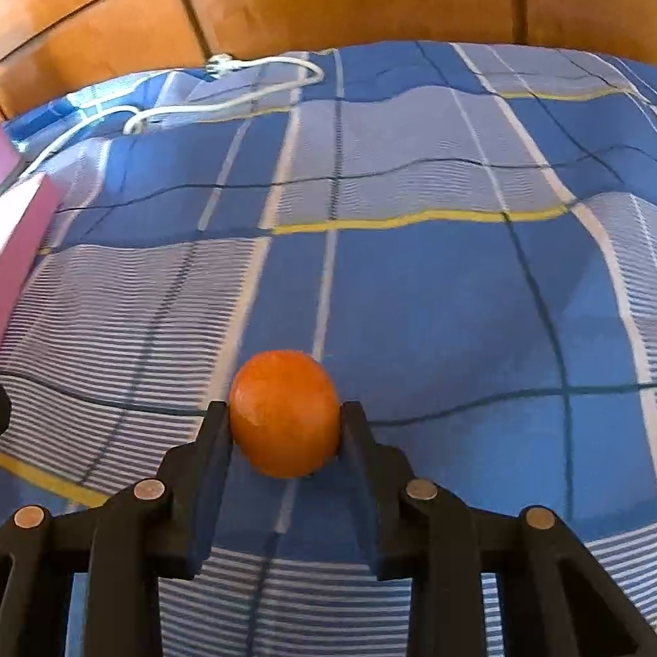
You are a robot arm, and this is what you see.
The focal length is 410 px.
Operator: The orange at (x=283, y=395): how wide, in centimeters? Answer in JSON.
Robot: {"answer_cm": 3.1}
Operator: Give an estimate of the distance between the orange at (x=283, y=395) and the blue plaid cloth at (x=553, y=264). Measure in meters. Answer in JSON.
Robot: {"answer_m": 0.135}
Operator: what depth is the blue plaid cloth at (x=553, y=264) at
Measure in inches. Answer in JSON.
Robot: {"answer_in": 6.0}
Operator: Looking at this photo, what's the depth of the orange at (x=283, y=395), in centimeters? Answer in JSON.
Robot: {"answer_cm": 11.0}
